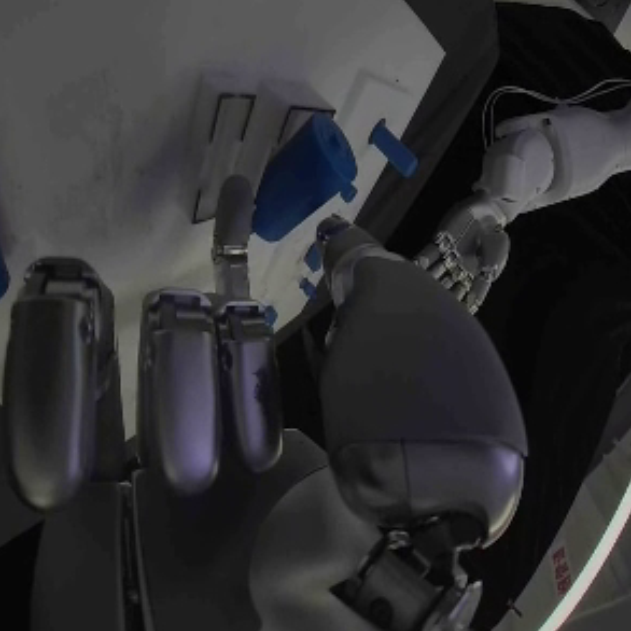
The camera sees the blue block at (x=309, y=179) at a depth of 12.7 cm.
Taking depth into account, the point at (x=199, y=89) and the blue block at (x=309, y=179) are 5.8 cm apart.
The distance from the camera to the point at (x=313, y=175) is 12.5 cm.
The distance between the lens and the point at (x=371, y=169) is 28.8 cm.
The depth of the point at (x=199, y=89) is 9.2 cm.
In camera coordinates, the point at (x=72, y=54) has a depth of 4.8 cm.
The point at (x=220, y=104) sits 9.2 cm from the camera.
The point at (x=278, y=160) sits 12.8 cm from the camera.
